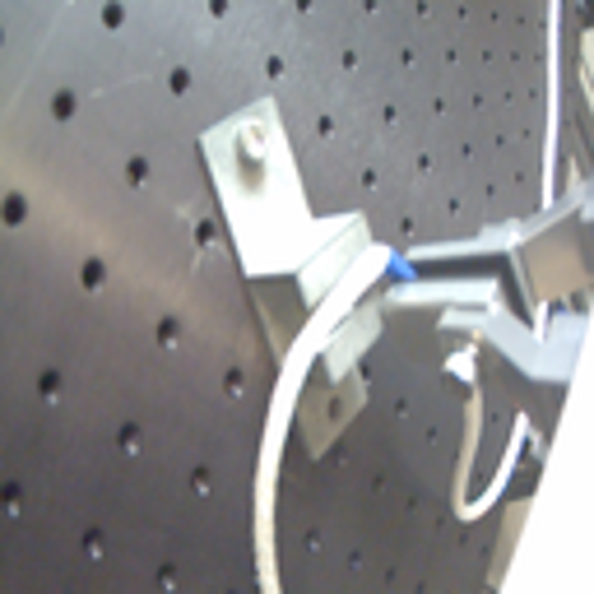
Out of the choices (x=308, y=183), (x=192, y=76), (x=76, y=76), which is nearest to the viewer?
(x=76, y=76)

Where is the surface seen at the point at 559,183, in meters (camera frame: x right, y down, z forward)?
(0.171, -0.059, 0.291)

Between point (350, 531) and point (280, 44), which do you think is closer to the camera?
point (280, 44)

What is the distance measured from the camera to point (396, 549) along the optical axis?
0.19 m

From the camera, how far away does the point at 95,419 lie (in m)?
0.12

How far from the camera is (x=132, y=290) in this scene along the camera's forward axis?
0.416ft

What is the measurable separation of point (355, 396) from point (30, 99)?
0.414 feet

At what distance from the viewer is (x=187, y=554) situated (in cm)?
13.6

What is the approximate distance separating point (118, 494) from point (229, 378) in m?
0.04

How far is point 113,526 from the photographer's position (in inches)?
4.83

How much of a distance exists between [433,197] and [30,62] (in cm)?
16.0

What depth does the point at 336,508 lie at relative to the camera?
0.17m

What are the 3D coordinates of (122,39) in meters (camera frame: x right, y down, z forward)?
(-0.050, -0.055, 0.123)

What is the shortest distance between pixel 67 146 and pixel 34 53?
0.069 ft

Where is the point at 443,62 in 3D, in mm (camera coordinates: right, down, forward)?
(66, -83, 210)

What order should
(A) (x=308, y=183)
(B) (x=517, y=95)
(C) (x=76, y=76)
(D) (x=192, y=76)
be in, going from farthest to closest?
1. (B) (x=517, y=95)
2. (A) (x=308, y=183)
3. (D) (x=192, y=76)
4. (C) (x=76, y=76)

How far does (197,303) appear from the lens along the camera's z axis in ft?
0.45

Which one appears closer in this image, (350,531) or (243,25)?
(243,25)

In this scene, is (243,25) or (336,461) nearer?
(243,25)

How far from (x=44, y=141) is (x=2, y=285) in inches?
1.16

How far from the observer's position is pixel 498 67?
243 millimetres

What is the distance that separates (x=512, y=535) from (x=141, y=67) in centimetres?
77.1

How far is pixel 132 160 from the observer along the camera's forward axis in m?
0.13
